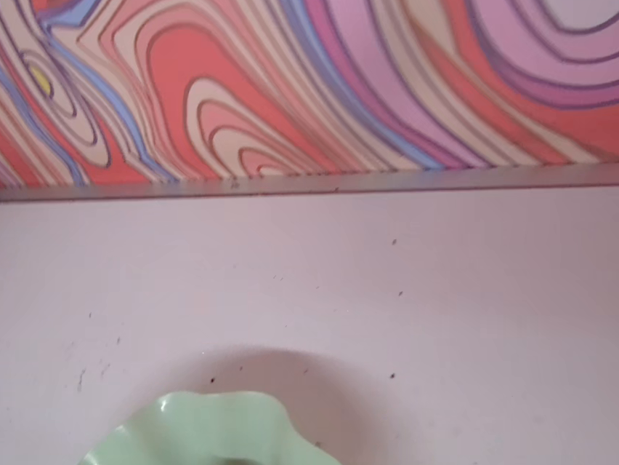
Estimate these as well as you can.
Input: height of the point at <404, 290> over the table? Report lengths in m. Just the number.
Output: 0.000
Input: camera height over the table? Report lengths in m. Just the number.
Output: 0.360
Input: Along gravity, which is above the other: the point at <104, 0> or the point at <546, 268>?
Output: point at <104, 0>
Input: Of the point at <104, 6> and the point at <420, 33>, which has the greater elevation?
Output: point at <104, 6>
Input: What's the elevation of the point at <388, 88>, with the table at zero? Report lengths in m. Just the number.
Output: 0.069
